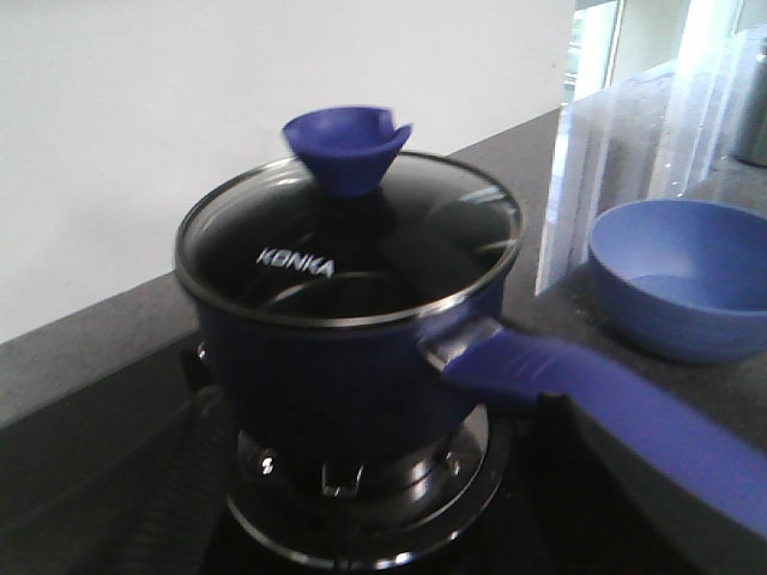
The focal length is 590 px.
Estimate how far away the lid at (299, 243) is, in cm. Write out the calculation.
Physical span ≈ 16.1 cm
Endpoints: (178, 250), (520, 232)
Span in pixels = √((520 − 178)² + (250 − 232)²) = 342 px
Depth = focal length × physical span / span in pixels = 590 × 16.1 / 342 = 27.8 cm
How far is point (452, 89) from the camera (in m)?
0.69
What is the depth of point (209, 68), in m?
0.49
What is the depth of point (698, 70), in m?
0.99
